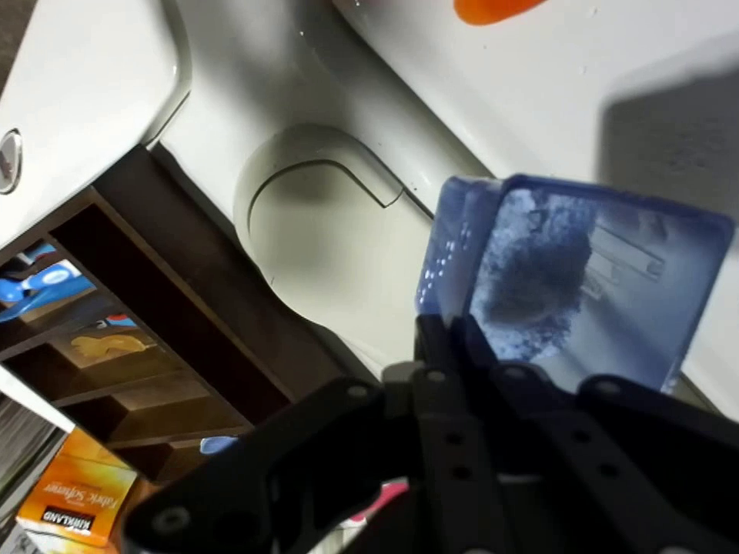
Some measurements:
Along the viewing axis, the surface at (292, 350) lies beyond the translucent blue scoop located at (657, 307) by 0.244 m.
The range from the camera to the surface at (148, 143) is 0.366 m.
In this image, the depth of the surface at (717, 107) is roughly 0.245 m.
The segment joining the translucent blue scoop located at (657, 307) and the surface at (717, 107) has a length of 0.124 m.
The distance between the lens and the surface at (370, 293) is 0.370 m.
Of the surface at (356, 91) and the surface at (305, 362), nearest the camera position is the surface at (356, 91).
